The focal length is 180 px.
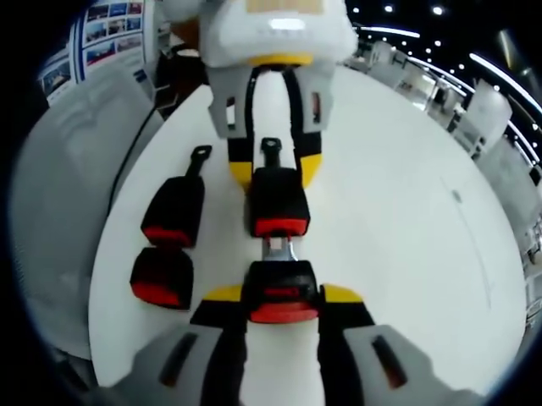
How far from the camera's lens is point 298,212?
0.145m

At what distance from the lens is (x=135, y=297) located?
0.367 feet

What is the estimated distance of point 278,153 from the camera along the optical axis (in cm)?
23.2

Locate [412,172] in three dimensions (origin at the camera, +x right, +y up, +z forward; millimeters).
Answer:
(247, 62, 256)

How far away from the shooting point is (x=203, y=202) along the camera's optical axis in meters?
0.182

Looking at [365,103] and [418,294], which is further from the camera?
[365,103]

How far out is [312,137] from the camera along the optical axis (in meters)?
0.145

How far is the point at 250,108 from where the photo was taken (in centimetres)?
12.8

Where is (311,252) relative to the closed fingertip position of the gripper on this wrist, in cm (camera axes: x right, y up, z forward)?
(2.7, 2.0, 3.3)

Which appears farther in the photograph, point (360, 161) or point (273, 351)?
point (360, 161)

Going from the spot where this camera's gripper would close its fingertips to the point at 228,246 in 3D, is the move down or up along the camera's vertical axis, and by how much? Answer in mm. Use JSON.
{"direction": "up", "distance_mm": 26}

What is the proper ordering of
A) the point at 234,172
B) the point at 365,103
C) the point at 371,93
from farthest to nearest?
the point at 371,93 → the point at 365,103 → the point at 234,172

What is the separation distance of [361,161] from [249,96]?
0.661ft

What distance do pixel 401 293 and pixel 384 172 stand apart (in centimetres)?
18.5

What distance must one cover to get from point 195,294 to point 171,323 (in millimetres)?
36

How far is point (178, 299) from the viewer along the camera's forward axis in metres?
0.103

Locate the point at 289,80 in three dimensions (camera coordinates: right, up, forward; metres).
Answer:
(0.010, 0.099, 0.114)

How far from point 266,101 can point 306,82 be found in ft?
1.002

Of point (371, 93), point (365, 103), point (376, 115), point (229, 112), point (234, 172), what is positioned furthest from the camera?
point (371, 93)

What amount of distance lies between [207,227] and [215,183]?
0.057 m

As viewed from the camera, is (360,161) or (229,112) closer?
(360,161)

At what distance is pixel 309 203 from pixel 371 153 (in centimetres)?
17.4

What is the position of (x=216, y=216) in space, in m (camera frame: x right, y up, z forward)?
(-0.061, -0.010, 0.173)

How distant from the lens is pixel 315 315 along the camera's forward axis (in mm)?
109

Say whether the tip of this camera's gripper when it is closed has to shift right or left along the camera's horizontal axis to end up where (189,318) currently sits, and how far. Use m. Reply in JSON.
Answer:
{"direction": "left", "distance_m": 0.075}

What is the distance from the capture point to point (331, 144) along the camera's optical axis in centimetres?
27.0

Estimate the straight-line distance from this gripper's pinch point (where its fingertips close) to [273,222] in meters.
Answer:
0.053
